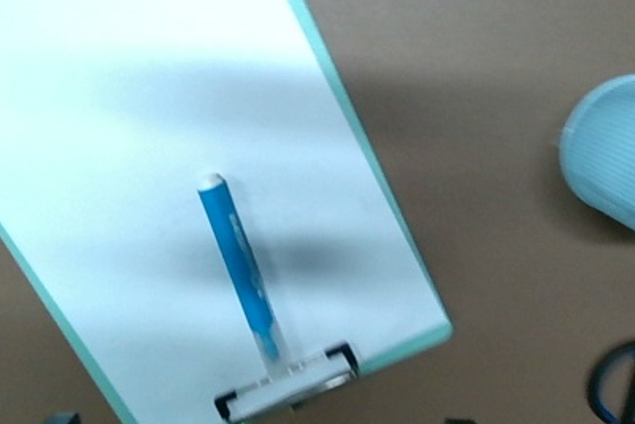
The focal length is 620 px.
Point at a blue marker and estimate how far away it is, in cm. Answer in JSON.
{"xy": [215, 192], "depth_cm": 34.5}
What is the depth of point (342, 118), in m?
0.348
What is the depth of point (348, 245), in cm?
36.9
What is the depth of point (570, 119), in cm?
34.9
